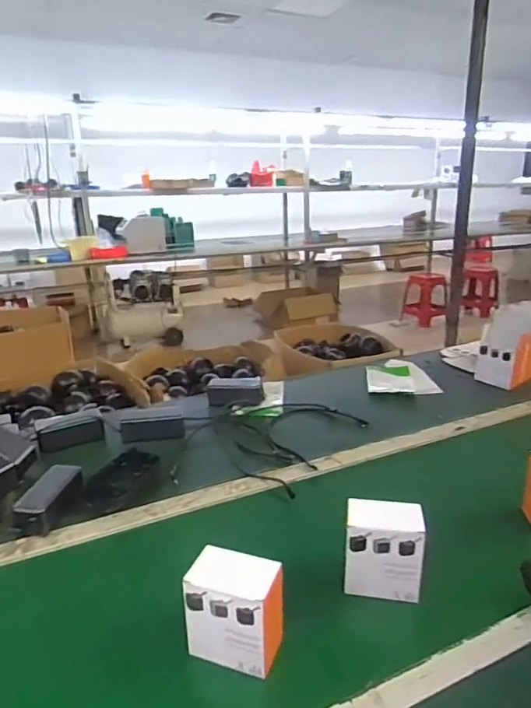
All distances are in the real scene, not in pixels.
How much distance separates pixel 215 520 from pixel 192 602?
0.30 metres

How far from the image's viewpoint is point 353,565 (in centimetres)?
69.3

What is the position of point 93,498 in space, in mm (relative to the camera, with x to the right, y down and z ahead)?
(-292, 245, 886)

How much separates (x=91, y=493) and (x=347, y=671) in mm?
511

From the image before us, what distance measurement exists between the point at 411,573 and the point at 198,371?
1682 mm

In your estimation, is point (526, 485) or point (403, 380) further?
point (403, 380)

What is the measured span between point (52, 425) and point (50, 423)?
1.0cm

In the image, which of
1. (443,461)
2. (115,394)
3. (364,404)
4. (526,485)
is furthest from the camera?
(115,394)

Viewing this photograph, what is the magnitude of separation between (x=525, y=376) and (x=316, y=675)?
0.87 metres

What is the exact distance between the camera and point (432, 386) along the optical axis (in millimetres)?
1306

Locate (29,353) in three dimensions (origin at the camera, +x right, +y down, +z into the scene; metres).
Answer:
(-1.058, -0.002, 2.333)

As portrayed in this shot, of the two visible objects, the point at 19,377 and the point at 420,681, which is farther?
the point at 19,377

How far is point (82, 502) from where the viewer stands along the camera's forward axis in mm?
879

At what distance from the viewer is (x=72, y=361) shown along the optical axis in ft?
8.06

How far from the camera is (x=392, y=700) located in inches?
22.13

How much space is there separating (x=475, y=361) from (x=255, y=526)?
2.786 ft

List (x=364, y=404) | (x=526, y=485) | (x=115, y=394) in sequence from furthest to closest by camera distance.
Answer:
1. (x=115, y=394)
2. (x=364, y=404)
3. (x=526, y=485)

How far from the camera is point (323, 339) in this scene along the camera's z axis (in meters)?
2.68

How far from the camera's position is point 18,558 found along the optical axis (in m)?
0.78

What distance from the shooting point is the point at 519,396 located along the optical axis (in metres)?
1.30

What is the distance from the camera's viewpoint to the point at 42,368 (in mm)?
2356

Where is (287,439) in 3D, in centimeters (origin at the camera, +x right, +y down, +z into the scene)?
(5.0, 19.1, 116.9)

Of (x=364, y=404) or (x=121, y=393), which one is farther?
(x=121, y=393)
